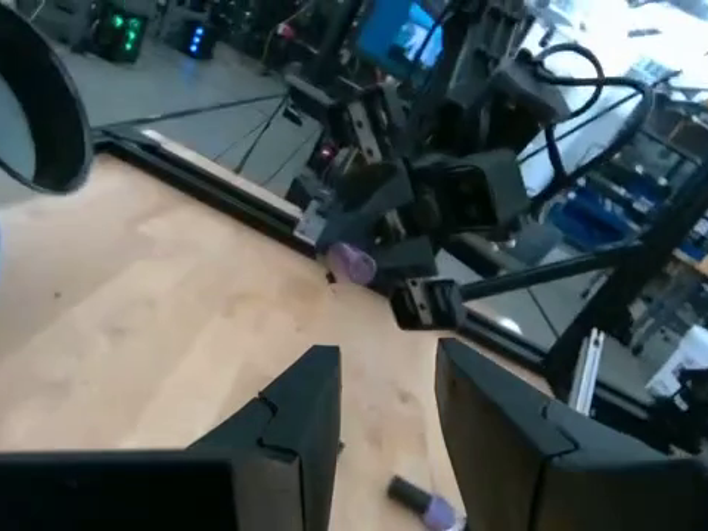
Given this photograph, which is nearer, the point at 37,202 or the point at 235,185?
the point at 37,202

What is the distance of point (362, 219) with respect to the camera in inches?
11.84

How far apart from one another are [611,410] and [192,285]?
643mm

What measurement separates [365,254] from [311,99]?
1.012 metres

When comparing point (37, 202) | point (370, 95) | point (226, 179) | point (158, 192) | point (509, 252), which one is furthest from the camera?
point (509, 252)

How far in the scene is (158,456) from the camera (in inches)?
1.40

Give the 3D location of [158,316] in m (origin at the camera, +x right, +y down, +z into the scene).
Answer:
(-0.171, 0.045, 0.413)

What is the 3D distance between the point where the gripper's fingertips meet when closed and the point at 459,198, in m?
0.239

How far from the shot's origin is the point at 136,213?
54.0 cm

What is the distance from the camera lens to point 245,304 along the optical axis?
497 millimetres

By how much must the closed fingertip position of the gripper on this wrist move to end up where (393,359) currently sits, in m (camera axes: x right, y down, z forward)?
(0.037, 0.087, 0.441)

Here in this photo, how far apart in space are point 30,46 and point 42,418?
22.5cm

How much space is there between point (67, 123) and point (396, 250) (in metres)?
0.232

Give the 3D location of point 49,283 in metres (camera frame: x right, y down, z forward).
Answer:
(-0.247, 0.015, 0.379)

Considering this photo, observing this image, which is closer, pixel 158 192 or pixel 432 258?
pixel 432 258

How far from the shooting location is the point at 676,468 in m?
0.040

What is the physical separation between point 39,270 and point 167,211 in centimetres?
21.2

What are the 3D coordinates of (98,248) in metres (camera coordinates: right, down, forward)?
(-0.245, -0.016, 0.449)

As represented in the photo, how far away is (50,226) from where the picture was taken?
1.448 ft

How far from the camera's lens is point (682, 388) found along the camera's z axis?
760 mm

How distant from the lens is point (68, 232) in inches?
17.63

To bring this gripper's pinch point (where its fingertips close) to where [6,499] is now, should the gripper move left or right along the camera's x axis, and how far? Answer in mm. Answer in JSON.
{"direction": "left", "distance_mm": 34}

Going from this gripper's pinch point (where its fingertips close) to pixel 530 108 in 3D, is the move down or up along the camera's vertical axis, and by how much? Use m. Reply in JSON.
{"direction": "up", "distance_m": 0.133}

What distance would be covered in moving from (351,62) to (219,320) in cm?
89.8

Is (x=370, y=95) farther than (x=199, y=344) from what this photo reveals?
No

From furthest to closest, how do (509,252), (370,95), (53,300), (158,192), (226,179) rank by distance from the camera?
1. (509,252)
2. (226,179)
3. (158,192)
4. (53,300)
5. (370,95)

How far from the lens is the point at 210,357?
0.401m
